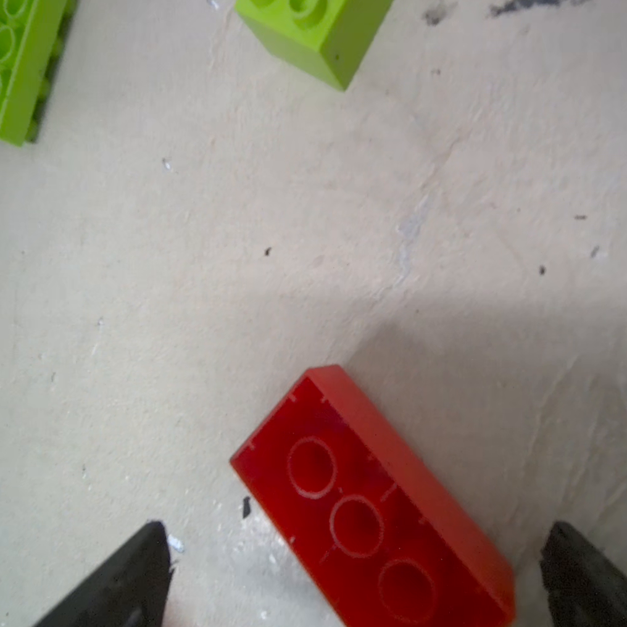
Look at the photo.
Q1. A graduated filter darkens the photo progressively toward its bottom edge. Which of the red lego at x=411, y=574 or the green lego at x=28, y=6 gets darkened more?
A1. The red lego.

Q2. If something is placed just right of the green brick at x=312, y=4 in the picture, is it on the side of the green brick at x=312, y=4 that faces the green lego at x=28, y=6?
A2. No.

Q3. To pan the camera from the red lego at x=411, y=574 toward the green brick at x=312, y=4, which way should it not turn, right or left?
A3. Right.

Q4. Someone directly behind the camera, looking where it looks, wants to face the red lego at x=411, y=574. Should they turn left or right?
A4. Right.

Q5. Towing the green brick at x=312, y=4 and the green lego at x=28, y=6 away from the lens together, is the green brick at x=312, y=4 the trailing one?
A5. Yes.

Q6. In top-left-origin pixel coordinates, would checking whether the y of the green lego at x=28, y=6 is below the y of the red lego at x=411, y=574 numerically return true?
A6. Yes.

